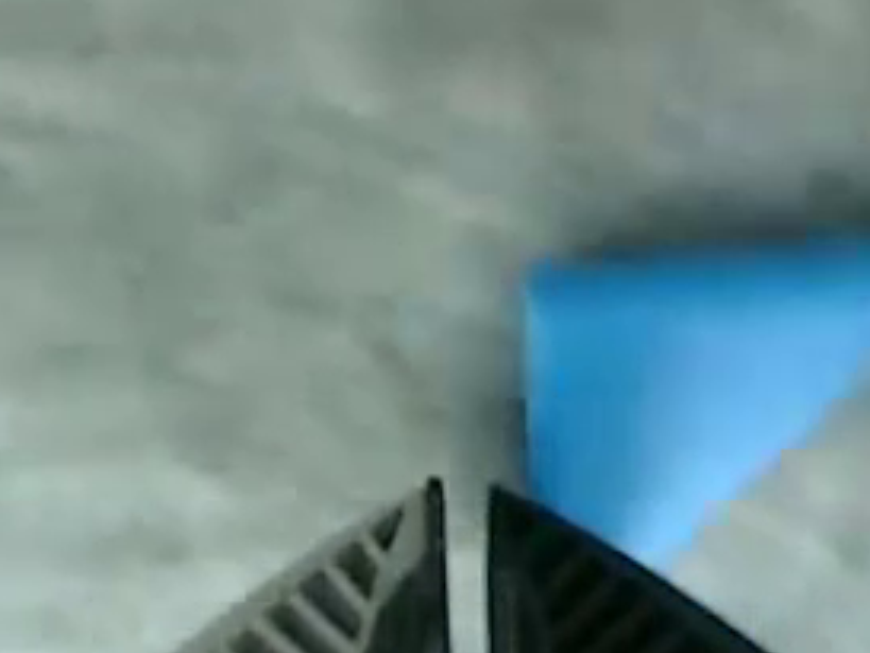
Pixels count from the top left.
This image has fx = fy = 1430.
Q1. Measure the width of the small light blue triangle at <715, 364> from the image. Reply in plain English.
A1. That'd be about 2.4 cm.

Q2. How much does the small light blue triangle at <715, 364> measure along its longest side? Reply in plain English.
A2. 3.6 cm end to end.

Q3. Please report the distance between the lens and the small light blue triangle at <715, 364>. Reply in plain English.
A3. Close to 11.6 cm.

